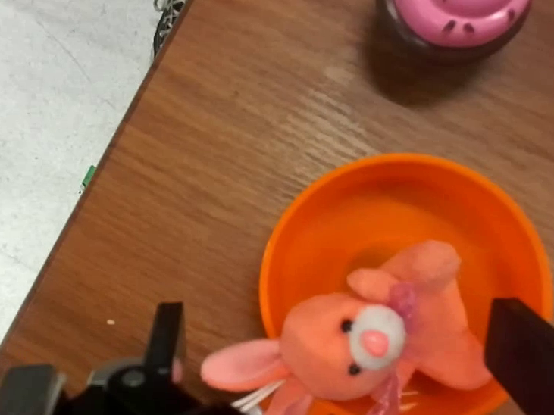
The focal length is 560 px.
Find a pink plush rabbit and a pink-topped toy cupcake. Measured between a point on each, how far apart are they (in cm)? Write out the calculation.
Pink plush rabbit: at (325, 344), depth ≈ 16.5 cm
Pink-topped toy cupcake: at (461, 18), depth ≈ 17.3 cm
Difference across the image ≈ 10.9 cm
Depth difference = 17.3 − 16.5 = 0.8 cm
Straight-line distance = √(difference across the image² + depth difference²) = √(10.9² + 0.8²) = 10.9 cm
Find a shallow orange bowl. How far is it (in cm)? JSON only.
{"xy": [397, 181], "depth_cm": 19.1}
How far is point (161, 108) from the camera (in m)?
0.221
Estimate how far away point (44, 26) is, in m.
1.040
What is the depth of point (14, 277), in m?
1.004
